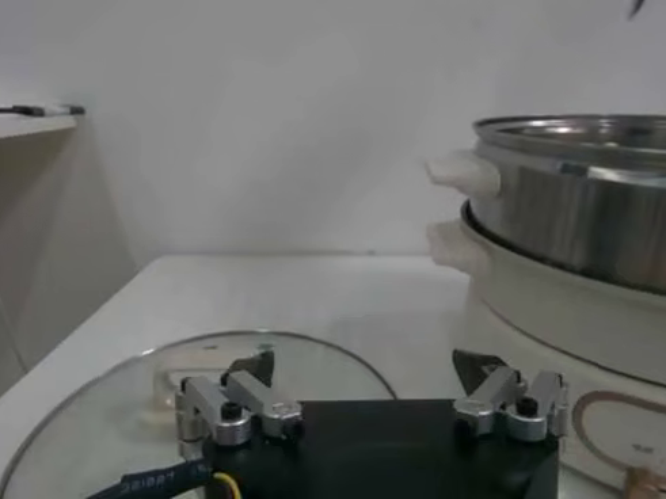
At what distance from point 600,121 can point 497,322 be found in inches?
10.13

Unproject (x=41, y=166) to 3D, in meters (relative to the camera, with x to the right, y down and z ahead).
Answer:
(-0.431, -0.123, 0.663)

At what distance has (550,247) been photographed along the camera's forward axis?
10.47 inches

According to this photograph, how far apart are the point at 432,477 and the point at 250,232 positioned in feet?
1.909

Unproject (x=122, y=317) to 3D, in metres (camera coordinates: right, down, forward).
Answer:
(-0.242, 0.079, 0.515)

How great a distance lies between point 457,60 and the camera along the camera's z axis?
58.8cm

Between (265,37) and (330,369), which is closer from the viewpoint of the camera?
(330,369)

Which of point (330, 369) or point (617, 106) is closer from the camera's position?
point (330, 369)

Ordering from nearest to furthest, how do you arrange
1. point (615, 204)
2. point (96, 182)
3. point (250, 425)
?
point (250, 425) < point (615, 204) < point (96, 182)

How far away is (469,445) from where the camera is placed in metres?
0.150

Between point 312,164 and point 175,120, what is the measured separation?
20.3cm

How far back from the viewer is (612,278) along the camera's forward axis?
242mm

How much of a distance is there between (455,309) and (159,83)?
1.627ft

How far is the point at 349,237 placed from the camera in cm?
68.3

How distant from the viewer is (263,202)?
66.9 cm

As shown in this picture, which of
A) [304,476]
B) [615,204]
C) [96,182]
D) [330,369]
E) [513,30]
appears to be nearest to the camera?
[304,476]

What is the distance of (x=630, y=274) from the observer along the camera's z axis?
0.235 metres

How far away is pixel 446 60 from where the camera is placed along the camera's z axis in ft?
1.931

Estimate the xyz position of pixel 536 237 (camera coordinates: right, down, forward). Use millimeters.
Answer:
(126, -7, 274)

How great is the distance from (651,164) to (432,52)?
1.417 ft

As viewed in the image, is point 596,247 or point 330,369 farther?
point 330,369

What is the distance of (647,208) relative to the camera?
222 mm

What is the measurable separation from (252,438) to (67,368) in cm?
35.5
